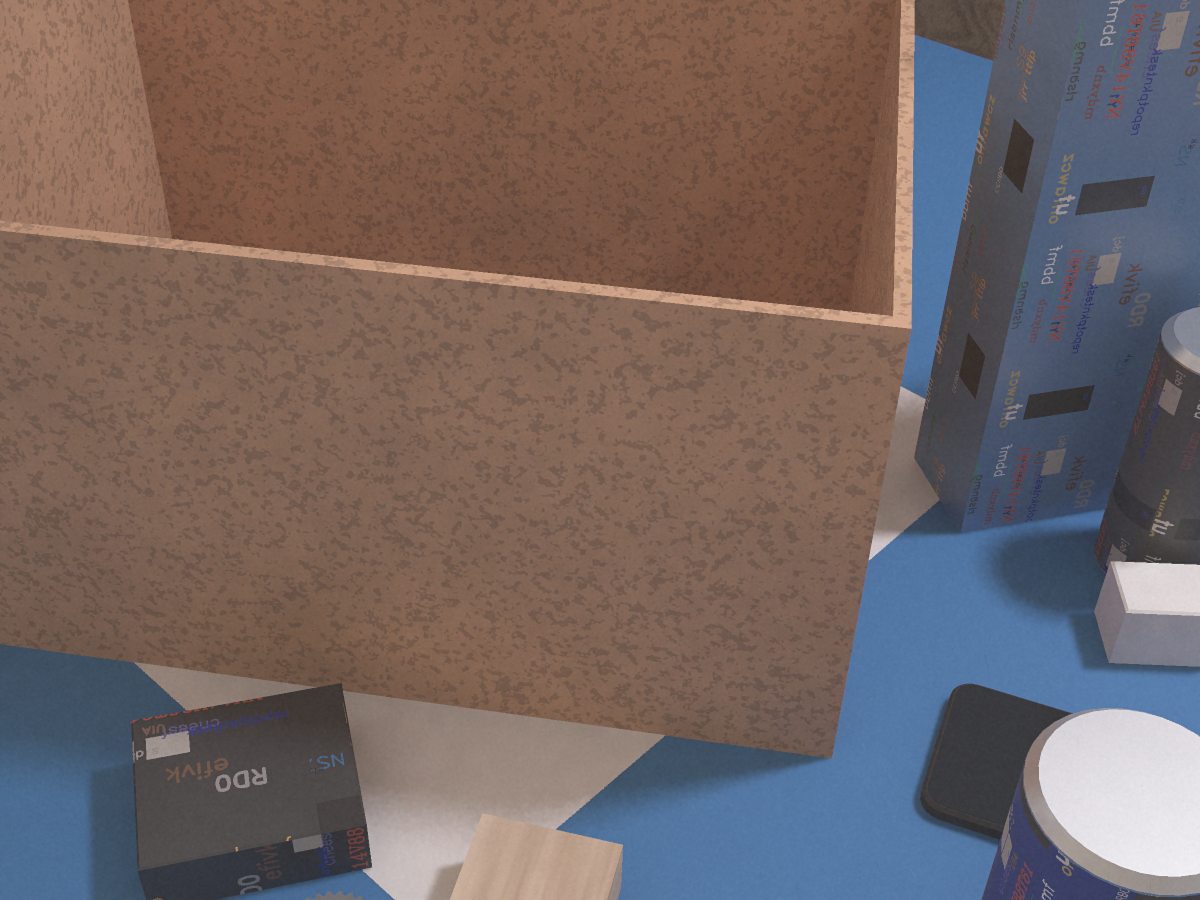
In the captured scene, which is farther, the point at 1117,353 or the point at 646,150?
the point at 646,150

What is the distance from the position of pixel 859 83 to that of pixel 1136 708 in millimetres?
325

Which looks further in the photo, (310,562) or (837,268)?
(837,268)

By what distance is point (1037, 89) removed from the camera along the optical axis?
0.618 meters

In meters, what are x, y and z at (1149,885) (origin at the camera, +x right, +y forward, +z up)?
(0.168, 0.477, -0.133)

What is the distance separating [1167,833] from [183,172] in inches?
24.44

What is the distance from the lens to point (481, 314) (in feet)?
1.731

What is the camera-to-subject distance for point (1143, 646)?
681 mm

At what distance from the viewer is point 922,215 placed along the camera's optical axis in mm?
971

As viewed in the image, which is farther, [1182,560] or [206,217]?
[206,217]

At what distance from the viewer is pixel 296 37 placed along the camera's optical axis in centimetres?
80.1

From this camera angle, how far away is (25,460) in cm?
60.8

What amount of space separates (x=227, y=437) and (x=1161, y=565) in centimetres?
40.6

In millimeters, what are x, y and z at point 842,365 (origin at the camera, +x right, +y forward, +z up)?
(81, 518, 28)

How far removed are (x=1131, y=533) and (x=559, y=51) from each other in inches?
14.24

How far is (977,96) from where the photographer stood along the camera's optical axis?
1093 mm

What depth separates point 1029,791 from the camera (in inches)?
19.83

